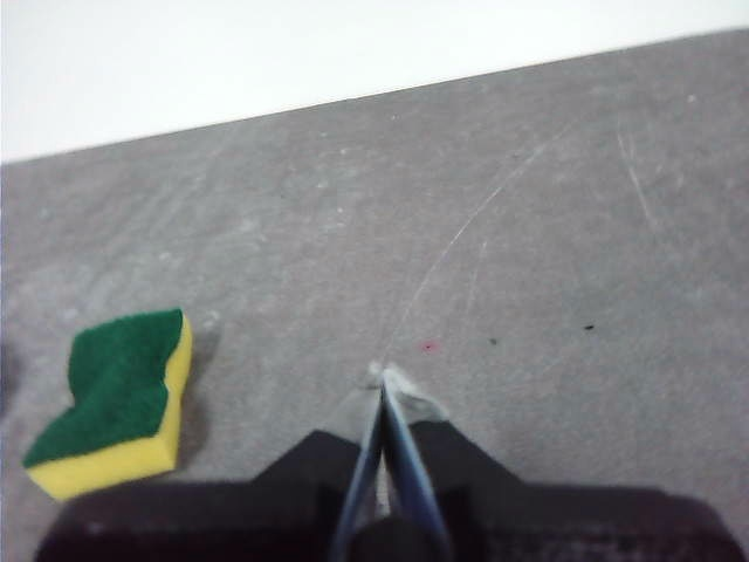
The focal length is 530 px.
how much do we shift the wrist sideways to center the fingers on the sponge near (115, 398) About 5.5 inches to the left, I think.
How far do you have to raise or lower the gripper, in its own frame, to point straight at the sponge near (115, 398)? Should be 3.3 inches down.
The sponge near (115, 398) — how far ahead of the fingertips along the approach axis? Roughly 4.7 inches ahead of the tips.
